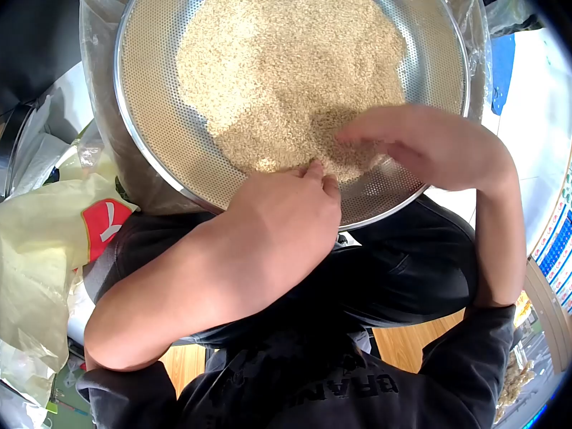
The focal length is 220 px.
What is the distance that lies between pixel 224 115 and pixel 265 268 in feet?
0.627

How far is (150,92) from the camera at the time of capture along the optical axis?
170 mm

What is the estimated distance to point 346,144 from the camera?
25.0 cm

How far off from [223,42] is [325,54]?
0.120 meters

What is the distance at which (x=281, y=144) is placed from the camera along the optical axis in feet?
0.846

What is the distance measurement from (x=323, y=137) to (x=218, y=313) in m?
0.222

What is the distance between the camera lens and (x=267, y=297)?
116 mm

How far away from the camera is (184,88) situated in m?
0.206

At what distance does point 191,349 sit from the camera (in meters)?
0.997

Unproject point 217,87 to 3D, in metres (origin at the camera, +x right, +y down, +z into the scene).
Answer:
(-0.075, -0.144, 0.209)

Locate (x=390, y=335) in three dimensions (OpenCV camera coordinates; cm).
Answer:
(44.9, 50.0, 73.9)

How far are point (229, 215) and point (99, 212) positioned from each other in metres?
0.142

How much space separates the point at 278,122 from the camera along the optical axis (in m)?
0.251

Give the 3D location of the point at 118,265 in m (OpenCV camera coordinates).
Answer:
(-0.163, 0.051, 0.165)

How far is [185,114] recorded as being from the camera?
0.217m

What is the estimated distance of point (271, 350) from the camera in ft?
0.818

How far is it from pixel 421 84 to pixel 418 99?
0.075 ft
